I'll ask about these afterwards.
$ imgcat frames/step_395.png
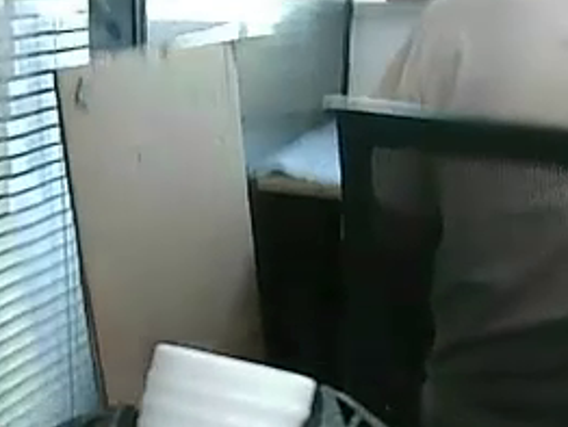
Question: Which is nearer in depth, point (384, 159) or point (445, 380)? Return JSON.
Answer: {"estimate": "point (384, 159)"}

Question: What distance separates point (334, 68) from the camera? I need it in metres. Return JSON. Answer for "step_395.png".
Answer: {"estimate_m": 2.102}

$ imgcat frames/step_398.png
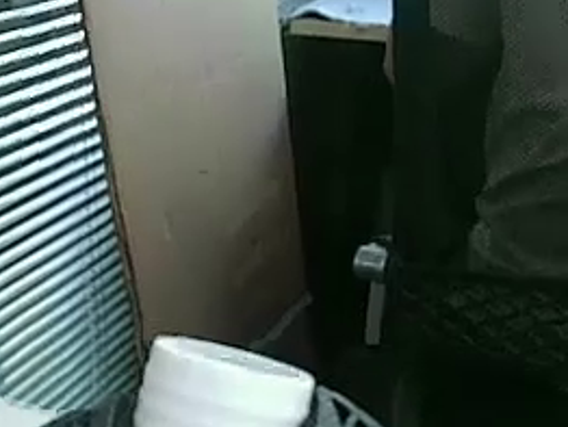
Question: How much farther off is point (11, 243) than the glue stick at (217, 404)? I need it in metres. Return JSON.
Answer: {"estimate_m": 0.965}

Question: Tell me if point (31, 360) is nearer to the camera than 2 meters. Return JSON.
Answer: {"estimate": true}

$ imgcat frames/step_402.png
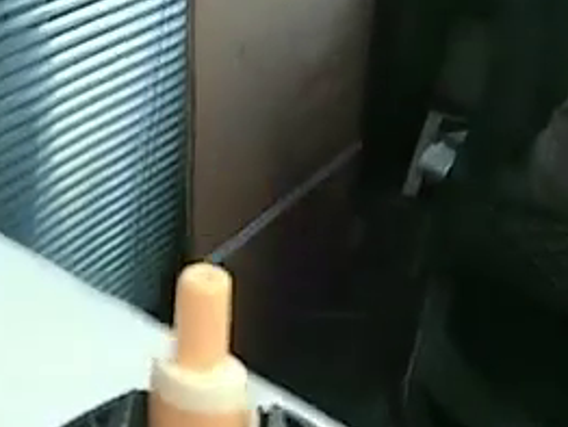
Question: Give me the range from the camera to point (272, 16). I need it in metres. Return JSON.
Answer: {"estimate_m": 1.284}

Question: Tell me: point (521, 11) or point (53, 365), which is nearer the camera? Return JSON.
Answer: {"estimate": "point (53, 365)"}

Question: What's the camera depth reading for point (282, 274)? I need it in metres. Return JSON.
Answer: {"estimate_m": 1.566}

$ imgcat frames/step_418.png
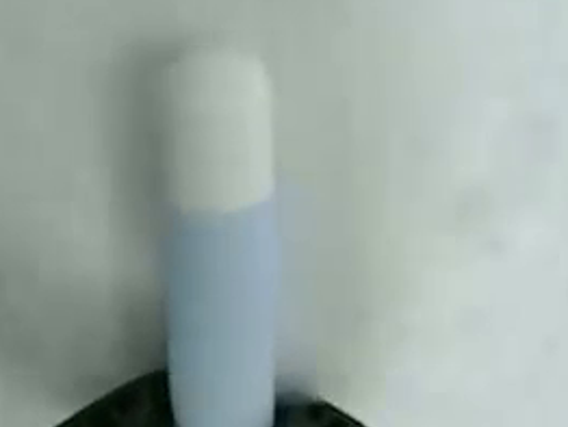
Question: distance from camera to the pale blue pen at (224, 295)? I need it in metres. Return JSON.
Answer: {"estimate_m": 0.126}

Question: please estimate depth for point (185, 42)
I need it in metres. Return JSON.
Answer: {"estimate_m": 0.116}

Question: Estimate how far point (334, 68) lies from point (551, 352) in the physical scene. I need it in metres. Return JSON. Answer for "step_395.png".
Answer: {"estimate_m": 1.261}

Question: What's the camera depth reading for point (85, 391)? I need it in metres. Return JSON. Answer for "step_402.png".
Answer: {"estimate_m": 0.505}

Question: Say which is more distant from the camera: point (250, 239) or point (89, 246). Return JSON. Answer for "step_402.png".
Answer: {"estimate": "point (250, 239)"}

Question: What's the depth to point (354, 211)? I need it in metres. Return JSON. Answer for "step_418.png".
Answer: {"estimate_m": 0.125}

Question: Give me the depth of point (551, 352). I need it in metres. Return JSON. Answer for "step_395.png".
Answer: {"estimate_m": 0.929}

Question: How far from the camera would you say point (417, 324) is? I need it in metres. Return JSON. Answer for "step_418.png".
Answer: {"estimate_m": 0.131}

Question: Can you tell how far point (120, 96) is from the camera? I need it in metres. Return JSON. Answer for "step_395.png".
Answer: {"estimate_m": 1.274}

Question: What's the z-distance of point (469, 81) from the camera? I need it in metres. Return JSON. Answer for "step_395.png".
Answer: {"estimate_m": 0.960}

